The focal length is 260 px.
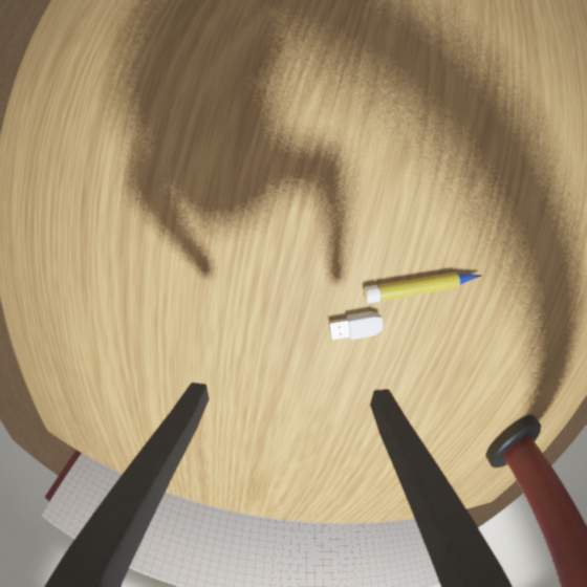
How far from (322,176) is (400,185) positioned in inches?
1.95

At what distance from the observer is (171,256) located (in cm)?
16.3

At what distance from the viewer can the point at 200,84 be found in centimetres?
12.3

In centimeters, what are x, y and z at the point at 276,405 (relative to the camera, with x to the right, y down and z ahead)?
(-1.4, 9.3, 20.3)

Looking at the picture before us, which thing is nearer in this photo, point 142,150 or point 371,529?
point 142,150

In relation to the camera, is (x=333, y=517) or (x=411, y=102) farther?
(x=333, y=517)

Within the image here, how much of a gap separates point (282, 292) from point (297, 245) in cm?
3.2

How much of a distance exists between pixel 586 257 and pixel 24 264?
58.7 centimetres

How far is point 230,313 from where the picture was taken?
0.577ft

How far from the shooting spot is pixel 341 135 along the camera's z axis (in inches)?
5.30

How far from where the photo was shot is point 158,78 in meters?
0.119

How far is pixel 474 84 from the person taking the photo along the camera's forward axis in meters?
0.112

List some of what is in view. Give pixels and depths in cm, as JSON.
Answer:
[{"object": "plug", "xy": [356, 325], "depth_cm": 16.5}, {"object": "pen", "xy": [416, 286], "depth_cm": 15.4}]

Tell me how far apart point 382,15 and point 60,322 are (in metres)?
0.379

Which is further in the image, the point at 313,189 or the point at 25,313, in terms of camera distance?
the point at 25,313

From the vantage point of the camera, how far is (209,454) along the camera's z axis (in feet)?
0.771

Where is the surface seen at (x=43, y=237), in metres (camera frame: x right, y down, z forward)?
(-0.230, -0.052, 0.158)

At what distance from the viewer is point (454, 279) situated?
15.2 centimetres
